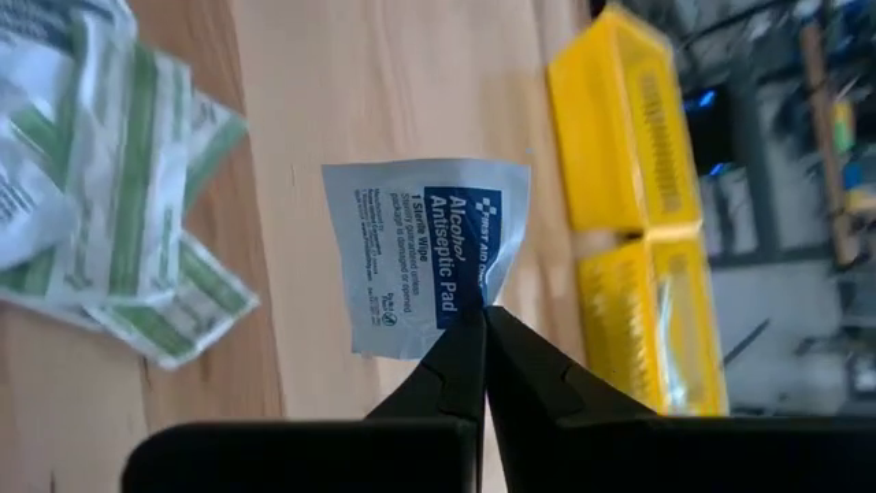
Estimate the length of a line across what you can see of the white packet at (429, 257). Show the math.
Actual size: about 4.3 cm
Edge pixels: (342, 264), (515, 252)
Size in pixels = sqrt((515 - 342)^2 + (264 - 252)^2) = 173 px
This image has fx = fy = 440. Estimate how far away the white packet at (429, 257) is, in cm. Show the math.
Distance from the camera = focal length * actual size / size in pixels = 440 * 4.3 / 173 = 10.9 cm
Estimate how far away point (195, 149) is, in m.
0.15
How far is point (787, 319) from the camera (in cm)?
278.9
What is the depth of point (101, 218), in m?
0.13
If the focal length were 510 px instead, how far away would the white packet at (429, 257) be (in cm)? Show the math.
Distance from the camera = focal length * actual size / size in pixels = 510 * 4.3 / 173 = 12.7 cm
